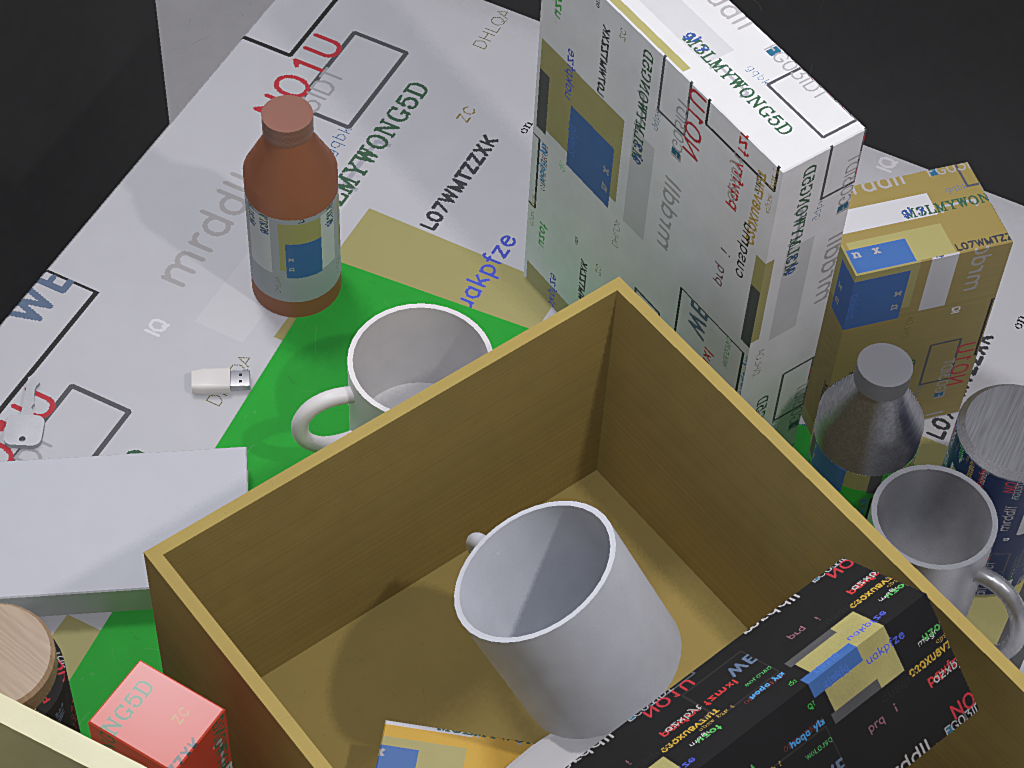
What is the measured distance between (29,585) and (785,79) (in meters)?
0.499

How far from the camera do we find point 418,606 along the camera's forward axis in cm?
130.5

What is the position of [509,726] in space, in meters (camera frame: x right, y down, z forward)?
(-0.001, 0.188, 1.260)

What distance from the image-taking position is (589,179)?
1.322m

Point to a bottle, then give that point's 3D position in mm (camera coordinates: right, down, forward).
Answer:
(292, 212), at (-129, -101, 1355)

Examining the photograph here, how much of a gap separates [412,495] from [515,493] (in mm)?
95

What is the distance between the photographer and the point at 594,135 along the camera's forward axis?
4.239 feet

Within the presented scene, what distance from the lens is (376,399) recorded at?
54.78 inches

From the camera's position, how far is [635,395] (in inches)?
50.30

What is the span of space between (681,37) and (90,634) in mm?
466

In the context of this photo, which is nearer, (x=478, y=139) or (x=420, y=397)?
(x=420, y=397)

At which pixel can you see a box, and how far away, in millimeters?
(691,183), 1224 millimeters

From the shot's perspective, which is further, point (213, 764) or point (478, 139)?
point (478, 139)

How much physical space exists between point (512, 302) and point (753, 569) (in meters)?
0.275

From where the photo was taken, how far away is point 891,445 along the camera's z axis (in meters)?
1.249

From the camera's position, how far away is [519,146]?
1530mm

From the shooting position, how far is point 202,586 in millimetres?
1166

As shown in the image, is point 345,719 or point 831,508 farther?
point 345,719

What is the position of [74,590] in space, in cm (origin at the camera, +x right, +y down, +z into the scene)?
(-24.3, 11.5, 127.9)
